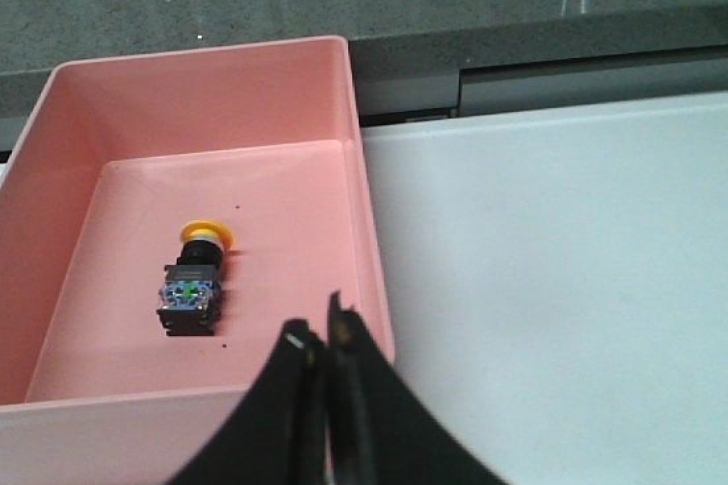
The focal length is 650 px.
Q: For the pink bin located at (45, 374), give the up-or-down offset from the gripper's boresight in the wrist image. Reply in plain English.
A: Move 19.5 centimetres down.
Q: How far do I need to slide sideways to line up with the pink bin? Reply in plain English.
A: Maybe 18.0 centimetres left.
